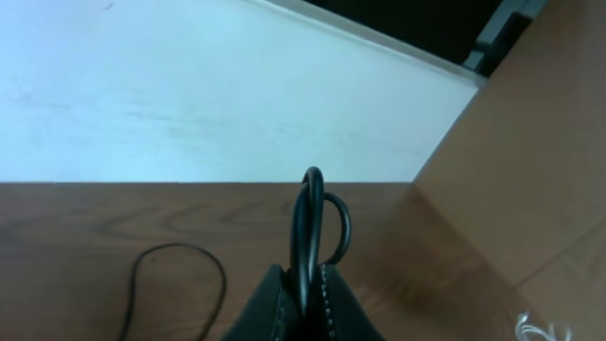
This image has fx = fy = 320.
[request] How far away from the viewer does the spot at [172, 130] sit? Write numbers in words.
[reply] twenty-two inches
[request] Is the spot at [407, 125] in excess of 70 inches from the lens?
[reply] nope
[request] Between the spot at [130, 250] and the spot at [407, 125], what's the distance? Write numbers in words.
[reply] twenty-eight inches
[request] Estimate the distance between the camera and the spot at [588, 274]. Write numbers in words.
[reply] twenty-seven inches
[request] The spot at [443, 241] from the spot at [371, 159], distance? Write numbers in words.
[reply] twelve inches
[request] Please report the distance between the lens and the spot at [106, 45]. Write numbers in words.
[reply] seventeen inches
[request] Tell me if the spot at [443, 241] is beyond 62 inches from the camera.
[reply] nope
